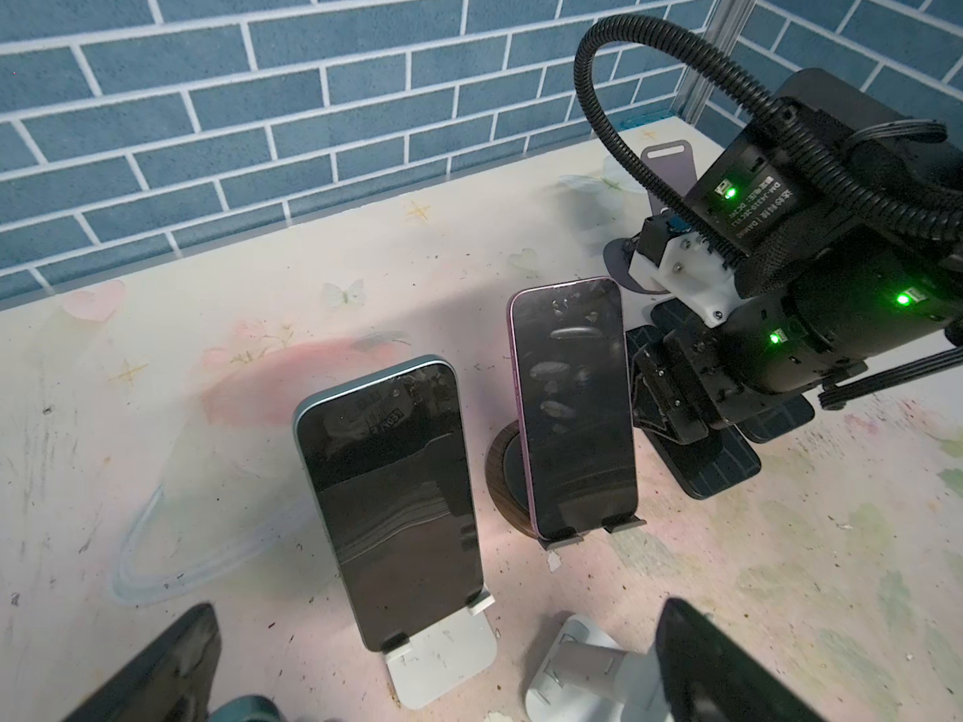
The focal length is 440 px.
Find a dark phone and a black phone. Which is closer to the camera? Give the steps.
Dark phone: pixel (571, 378), depth ≈ 26.1 cm
Black phone: pixel (378, 432), depth ≈ 18.4 cm
Depths: 18.4 < 26.1
Answer: black phone
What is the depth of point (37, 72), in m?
0.33
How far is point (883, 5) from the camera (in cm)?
48.9
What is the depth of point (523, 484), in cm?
32.3
